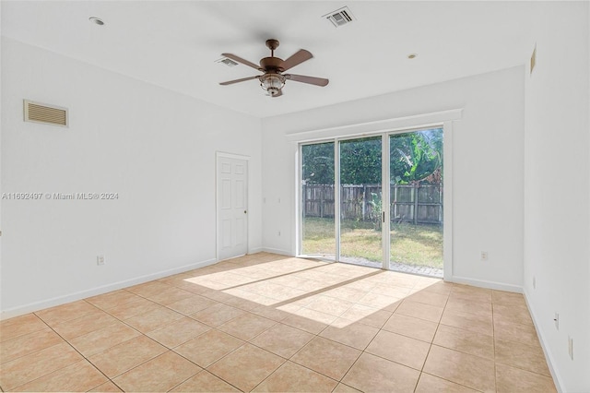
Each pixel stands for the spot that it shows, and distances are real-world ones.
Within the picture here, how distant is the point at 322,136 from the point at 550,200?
360 centimetres

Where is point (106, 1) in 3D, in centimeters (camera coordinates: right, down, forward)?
(-160, -165, 231)

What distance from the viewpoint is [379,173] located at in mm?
4676

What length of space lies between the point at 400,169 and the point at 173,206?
3.75 m

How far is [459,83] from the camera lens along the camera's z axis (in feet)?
12.7

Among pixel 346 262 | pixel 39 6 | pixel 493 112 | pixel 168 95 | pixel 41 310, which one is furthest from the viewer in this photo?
pixel 346 262

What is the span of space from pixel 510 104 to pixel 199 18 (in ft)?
12.6

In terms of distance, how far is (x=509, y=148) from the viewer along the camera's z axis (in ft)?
11.6

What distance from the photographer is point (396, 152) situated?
4.52 metres

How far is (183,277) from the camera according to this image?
4281 mm

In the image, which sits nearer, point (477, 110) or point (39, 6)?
point (39, 6)

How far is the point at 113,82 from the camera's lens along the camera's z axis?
3.68 meters

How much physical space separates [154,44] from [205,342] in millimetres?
3106

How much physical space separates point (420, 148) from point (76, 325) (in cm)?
493

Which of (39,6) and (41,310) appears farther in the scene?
(41,310)

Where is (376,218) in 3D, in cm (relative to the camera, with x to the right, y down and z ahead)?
(141, 37, 472)

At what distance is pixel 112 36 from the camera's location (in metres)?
2.84

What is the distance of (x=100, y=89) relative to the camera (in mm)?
3562

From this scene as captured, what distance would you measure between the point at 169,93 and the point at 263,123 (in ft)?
7.10

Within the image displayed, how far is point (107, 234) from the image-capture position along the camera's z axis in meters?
3.63

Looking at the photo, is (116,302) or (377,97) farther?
(377,97)

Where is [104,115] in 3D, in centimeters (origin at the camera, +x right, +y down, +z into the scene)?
(-252, -107, 361)

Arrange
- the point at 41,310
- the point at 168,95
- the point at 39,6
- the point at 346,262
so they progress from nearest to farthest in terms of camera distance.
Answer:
1. the point at 39,6
2. the point at 41,310
3. the point at 168,95
4. the point at 346,262
